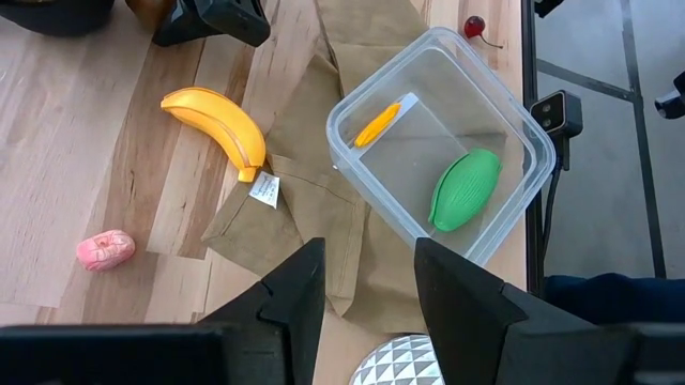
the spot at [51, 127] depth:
10.6 in
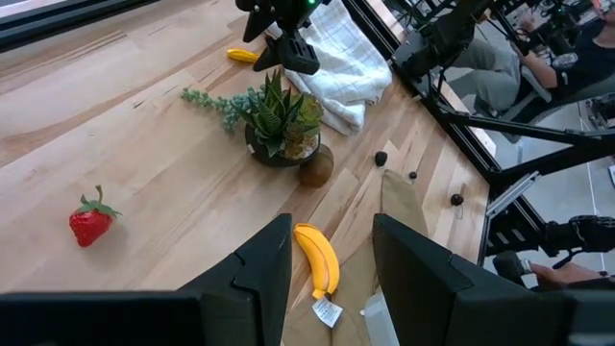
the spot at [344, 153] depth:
21.2 in
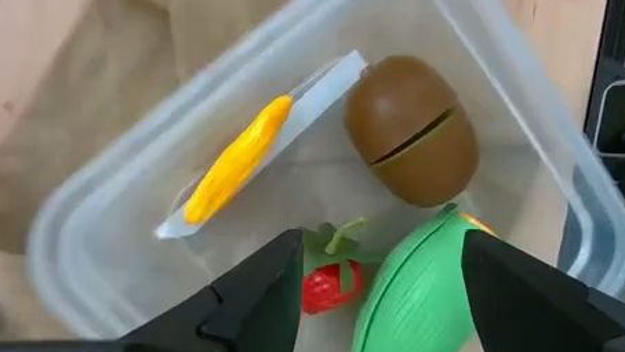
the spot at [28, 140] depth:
7.4 in
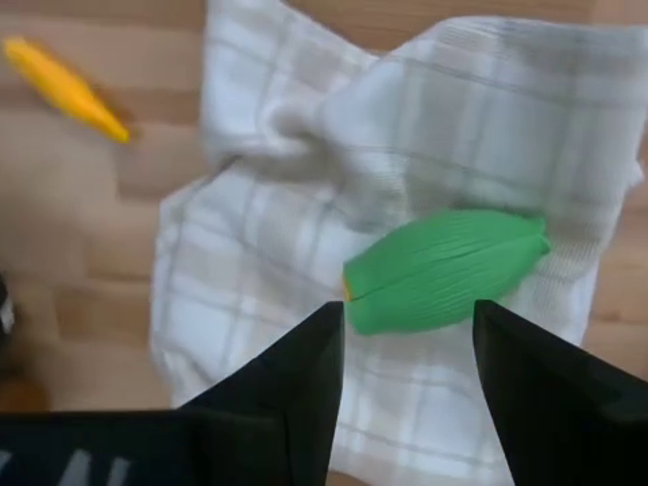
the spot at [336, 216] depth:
8.2 in
